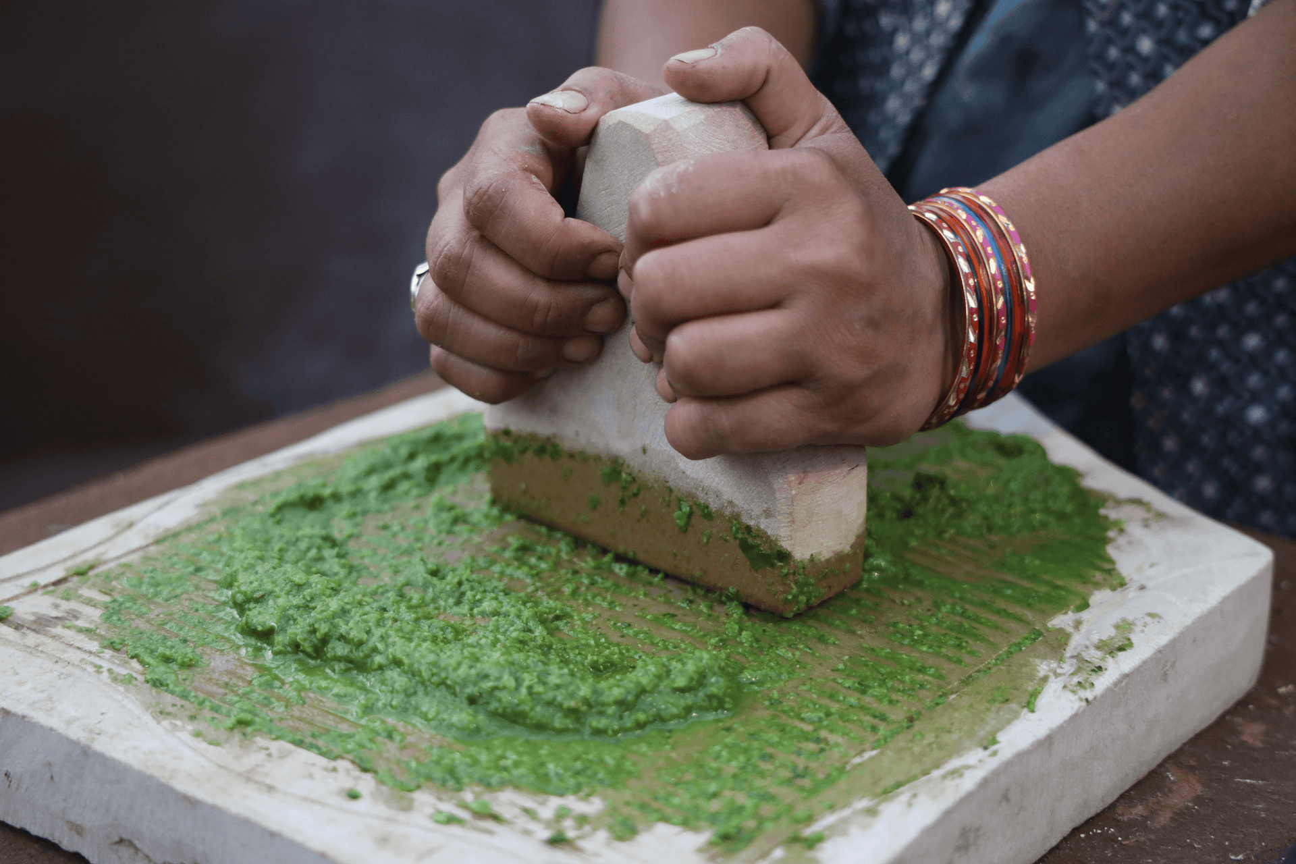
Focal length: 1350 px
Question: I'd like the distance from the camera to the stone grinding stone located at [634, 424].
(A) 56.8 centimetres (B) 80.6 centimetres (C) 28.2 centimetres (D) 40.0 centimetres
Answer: (D) 40.0 centimetres

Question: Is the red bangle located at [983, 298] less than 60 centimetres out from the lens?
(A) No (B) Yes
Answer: (B) Yes

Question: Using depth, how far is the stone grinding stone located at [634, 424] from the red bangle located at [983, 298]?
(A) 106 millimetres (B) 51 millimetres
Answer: (A) 106 millimetres

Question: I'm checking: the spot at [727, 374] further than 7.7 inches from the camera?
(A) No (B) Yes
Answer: (B) Yes

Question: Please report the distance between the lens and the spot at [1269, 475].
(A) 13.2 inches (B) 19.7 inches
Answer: (B) 19.7 inches

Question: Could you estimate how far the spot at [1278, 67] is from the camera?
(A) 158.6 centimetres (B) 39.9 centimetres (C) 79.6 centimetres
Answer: (B) 39.9 centimetres

